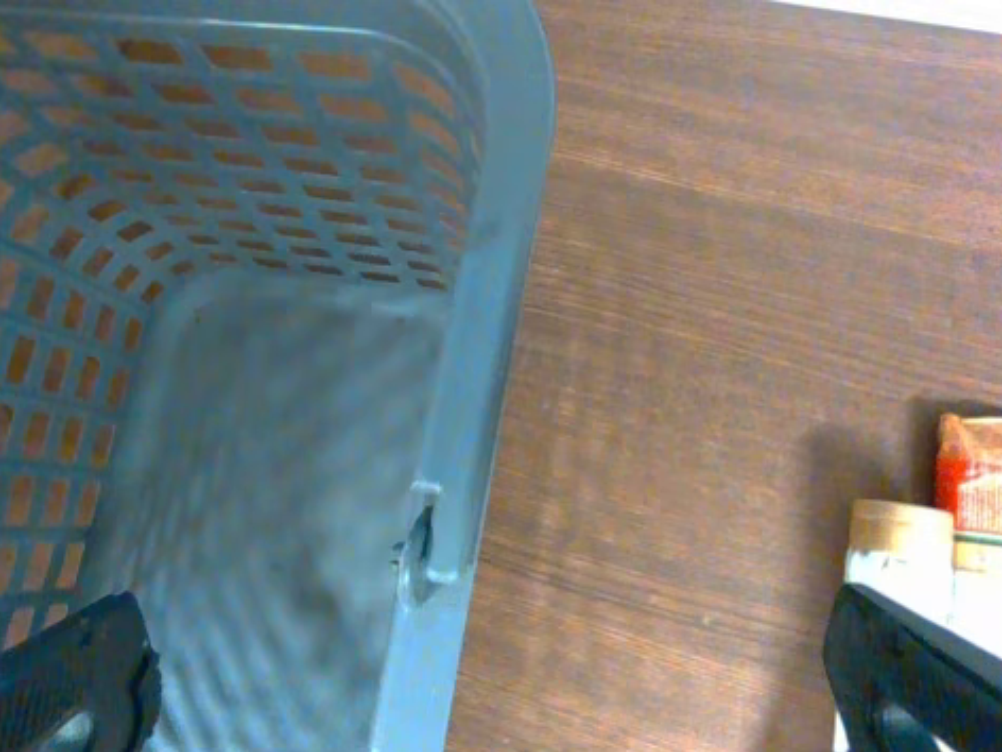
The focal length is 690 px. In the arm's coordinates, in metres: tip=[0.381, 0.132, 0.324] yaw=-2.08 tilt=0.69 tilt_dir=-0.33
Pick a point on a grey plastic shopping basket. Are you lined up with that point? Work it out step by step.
Grey plastic shopping basket: at (177, 202)
Going straight down, the gripper lands at: (570, 561)
Error right in the image ~ -0.194 m
Error up in the image ~ 0.180 m
Image right, in the arm's axes = (cos(yaw), sin(yaw)) = (cos(-2.08), sin(-2.08)) = (-0.487, -0.873)
Image up, in the arm's axes = (-sin(yaw), cos(yaw)) = (0.873, -0.487)
Move = error right * image right + error up * image up = -0.194 * (-0.487, -0.873) + 0.180 * (0.873, -0.487) = (0.252, 0.082) m
Goal = tip + move = (0.381, 0.132) + (0.252, 0.082) = (0.633, 0.214) m
Distance to move = sqrt(0.252**2 + 0.082**2) = 0.265 m
Lined up (within 0.02 m)? 0.265 >= 0.02, so no
